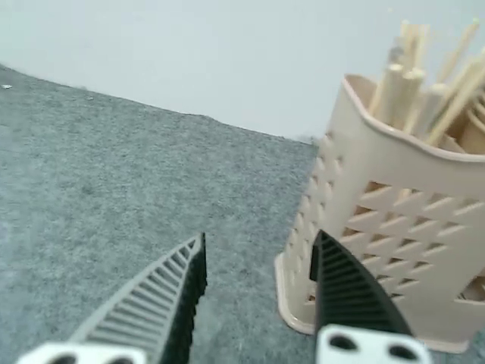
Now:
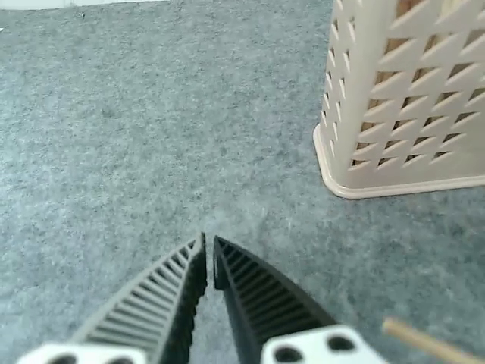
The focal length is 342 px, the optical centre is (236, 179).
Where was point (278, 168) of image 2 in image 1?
[239, 285]
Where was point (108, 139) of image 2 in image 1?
[81, 214]
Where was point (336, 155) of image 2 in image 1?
[296, 286]
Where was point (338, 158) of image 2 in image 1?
[296, 290]
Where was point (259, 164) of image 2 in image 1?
[222, 276]
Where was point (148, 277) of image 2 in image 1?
on the gripper
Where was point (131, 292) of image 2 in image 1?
on the gripper
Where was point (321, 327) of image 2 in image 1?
on the gripper
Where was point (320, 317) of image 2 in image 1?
on the gripper
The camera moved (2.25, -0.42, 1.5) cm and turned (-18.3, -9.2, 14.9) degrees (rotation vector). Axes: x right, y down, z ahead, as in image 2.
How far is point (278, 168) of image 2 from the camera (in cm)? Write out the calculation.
Same point in image 1: (239, 285)
Lens distortion: small
Corrected for the turn = (239, 285) rotated by (18.3, 9.2, -14.9) degrees = (306, 163)
Shift in x = 306 - 278 = 28 px
Pixels from centre = 306 - 236 = 70 px
Depth = (focal length * move right - pixels from centre * move ahead) / shift = (342 * 2.25 - 70 * 1.5) / 28 = (769.5 - 105) / 28 = 664.5 / 28 = 23.7 cm
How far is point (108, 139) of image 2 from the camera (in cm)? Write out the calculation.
Same point in image 1: (81, 214)
Lens distortion: small
Corrected for the turn = (81, 214) rotated by (18.3, 9.2, -14.9) degrees = (142, 136)
Shift in x = 142 - 108 = 34 px
Pixels from centre = 142 - 236 = -94 px
Depth = (focal length * move right - pixels from centre * move ahead) / shift = (342 * 2.25 - (-94) * 1.5) / 34 = (769.5 - (-141)) / 34 = 910.5 / 34 = 26.8 cm
